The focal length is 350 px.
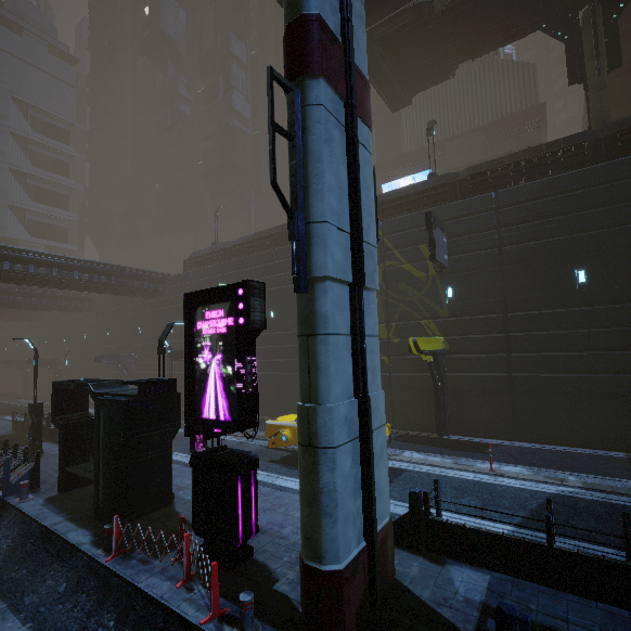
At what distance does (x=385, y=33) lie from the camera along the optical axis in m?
21.3

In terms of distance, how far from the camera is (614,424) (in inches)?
546

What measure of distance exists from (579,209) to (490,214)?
3.51 meters

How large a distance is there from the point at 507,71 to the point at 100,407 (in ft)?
130

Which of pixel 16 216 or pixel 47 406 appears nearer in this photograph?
pixel 47 406

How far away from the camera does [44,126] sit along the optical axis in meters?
61.7

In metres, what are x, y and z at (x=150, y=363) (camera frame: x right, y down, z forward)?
(-15.84, 4.68, 33.42)

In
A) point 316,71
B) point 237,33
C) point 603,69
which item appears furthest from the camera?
point 237,33

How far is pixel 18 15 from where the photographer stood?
205ft

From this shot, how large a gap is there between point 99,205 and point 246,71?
4038 centimetres

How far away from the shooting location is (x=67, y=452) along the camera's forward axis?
39.5ft

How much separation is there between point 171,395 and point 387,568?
7288 millimetres

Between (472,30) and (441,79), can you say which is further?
(441,79)

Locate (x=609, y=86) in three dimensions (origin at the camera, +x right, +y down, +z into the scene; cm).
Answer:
(1953, -1517, 2314)

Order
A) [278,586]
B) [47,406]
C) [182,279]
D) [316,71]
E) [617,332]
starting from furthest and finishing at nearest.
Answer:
1. [47,406]
2. [182,279]
3. [617,332]
4. [278,586]
5. [316,71]

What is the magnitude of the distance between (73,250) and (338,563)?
74.0m

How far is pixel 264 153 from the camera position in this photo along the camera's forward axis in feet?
157

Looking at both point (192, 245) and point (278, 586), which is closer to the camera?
point (278, 586)

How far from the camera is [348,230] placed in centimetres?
628

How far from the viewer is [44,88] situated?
61.8 meters

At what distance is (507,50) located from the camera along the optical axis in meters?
54.1

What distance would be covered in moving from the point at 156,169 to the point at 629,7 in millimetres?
56727

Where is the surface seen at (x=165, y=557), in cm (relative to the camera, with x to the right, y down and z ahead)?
(-338, 547, 771)
